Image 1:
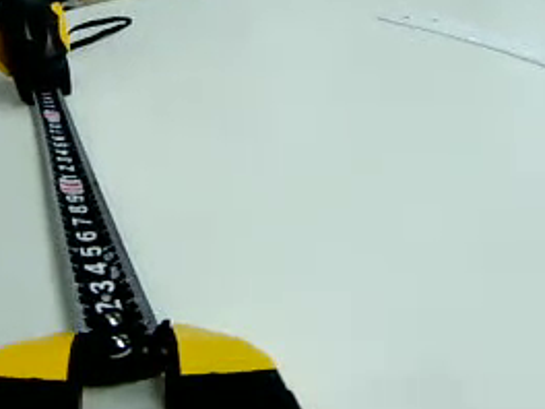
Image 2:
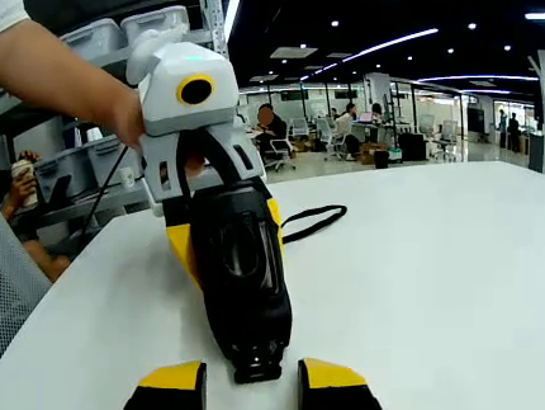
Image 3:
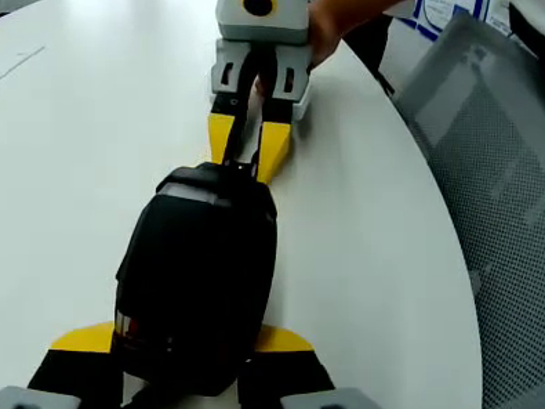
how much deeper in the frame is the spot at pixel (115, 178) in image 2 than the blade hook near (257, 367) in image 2 about 0.958m
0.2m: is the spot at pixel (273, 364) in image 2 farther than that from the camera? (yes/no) no
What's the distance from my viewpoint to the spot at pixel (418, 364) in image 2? about 0.107m
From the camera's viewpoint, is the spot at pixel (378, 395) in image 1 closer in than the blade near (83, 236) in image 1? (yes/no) yes
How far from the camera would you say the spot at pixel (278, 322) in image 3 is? about 0.149m
